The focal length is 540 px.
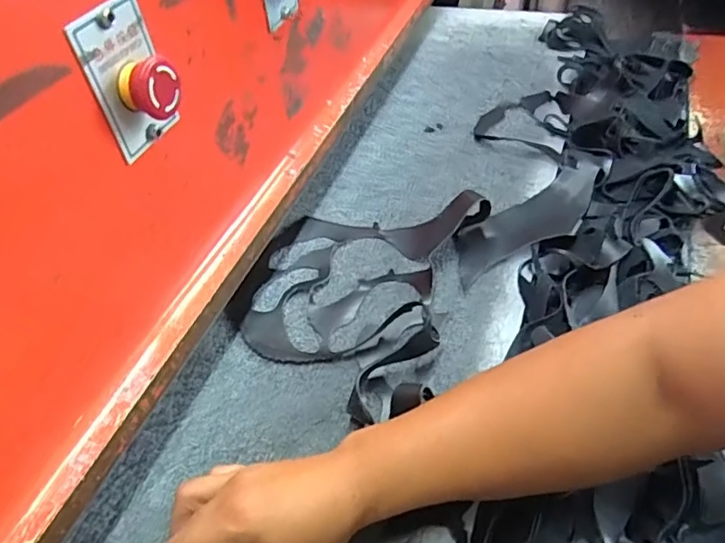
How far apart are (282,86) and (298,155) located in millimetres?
75

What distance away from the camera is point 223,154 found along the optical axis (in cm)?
46.1

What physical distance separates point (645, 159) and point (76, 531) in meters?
0.656

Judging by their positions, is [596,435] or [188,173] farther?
[188,173]

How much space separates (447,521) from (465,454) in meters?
0.072

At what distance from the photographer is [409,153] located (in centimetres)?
68.3

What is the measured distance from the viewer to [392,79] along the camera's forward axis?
0.817m

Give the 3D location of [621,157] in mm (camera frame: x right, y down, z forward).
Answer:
(297, -131, 622)

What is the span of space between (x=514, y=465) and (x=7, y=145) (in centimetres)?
33.4

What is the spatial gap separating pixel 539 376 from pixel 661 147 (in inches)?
17.45

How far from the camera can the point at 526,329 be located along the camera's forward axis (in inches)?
18.78

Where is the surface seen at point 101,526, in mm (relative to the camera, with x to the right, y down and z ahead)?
(-186, 181, 386)

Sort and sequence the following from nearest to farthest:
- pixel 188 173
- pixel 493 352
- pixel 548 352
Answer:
1. pixel 548 352
2. pixel 188 173
3. pixel 493 352

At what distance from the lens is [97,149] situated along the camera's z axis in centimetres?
33.6

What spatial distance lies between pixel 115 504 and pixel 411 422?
228 mm

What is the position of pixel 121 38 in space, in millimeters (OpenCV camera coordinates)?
(-147, -143, 331)

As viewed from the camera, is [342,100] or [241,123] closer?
[241,123]

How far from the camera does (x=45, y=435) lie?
335 mm

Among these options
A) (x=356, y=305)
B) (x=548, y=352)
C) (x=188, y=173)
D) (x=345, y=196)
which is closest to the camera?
(x=548, y=352)

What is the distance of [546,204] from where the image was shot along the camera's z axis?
59.2cm

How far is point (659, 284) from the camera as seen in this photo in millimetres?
493

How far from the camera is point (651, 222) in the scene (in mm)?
544

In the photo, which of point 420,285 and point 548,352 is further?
point 420,285
